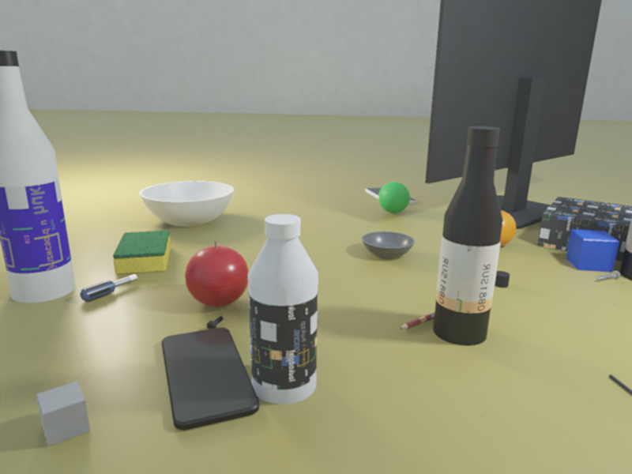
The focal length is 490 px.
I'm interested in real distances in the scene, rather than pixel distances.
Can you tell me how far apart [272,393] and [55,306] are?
34.3cm

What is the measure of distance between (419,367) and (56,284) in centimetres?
46.4

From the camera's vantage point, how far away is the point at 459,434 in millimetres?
400

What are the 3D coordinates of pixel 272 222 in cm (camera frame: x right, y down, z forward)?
(-3.6, -1.2, 40.2)

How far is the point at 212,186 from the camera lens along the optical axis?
102.5 centimetres

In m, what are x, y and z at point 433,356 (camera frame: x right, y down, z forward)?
(0.123, 0.126, 0.510)

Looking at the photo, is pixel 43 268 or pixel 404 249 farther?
pixel 404 249

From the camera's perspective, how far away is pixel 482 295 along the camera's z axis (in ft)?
1.69

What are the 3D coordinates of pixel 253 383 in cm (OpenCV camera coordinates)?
(-5.7, 13.4, 44.5)

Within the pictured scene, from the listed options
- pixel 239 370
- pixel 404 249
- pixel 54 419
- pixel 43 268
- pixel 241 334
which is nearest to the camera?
pixel 54 419

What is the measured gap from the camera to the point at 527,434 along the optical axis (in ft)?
1.31

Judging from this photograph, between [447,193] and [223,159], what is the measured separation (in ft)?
2.67

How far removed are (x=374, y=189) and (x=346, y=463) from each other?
907 mm

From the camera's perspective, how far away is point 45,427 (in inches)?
14.75

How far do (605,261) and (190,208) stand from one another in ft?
2.25

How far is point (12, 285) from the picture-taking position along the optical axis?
2.021ft

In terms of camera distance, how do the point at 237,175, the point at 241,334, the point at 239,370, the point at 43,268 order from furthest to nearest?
the point at 237,175
the point at 43,268
the point at 241,334
the point at 239,370

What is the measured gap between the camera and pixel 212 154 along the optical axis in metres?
1.78

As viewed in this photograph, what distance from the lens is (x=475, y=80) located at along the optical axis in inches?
33.98

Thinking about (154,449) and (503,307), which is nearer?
(154,449)

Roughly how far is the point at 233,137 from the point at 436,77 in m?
1.61

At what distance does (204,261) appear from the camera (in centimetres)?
58.2
